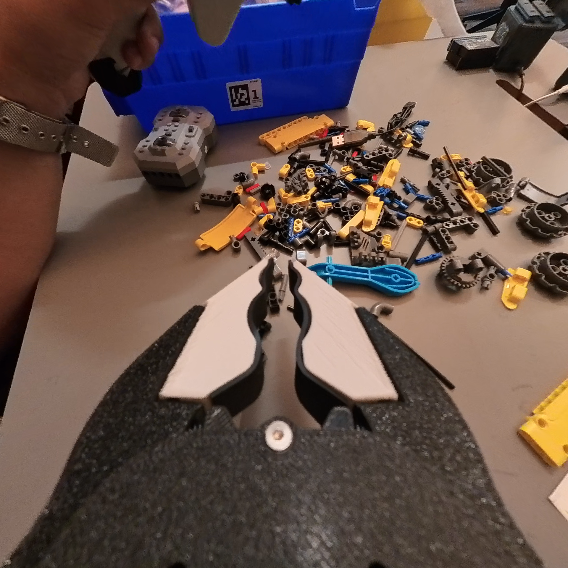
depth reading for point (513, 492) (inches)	5.5
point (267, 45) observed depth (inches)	9.5
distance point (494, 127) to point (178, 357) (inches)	17.0
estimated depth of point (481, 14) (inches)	77.7
